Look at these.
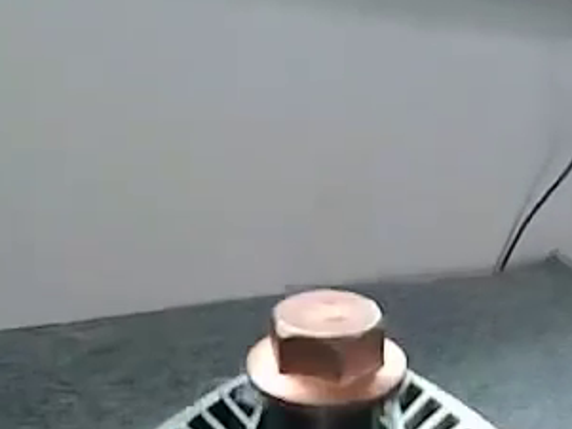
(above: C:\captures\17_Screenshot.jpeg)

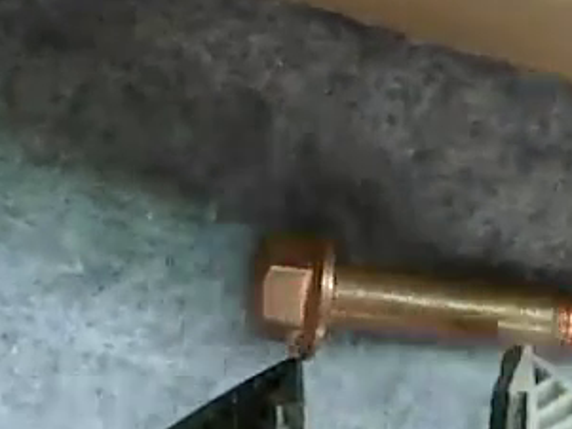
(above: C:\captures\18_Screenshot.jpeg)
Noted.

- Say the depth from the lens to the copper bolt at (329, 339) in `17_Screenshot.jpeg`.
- Approximately 108 mm.
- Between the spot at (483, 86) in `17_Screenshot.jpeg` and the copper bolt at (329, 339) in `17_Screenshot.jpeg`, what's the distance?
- Approximately 545 mm.
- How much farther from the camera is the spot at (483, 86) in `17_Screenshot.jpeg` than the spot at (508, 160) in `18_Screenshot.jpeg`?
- 501 mm.
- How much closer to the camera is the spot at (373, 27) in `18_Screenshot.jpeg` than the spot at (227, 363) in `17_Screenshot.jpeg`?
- 388 mm.
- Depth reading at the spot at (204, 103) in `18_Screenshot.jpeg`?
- Approximately 118 mm.
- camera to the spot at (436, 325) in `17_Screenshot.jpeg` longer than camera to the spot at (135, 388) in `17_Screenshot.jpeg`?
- Yes.
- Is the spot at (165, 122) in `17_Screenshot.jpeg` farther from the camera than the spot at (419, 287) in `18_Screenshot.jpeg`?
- Yes.
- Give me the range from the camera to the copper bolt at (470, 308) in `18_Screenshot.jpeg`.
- Approximately 125 mm.
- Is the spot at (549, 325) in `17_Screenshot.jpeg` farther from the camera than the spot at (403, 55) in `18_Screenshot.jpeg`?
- Yes.
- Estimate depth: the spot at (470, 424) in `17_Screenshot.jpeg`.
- Approximately 102 mm.
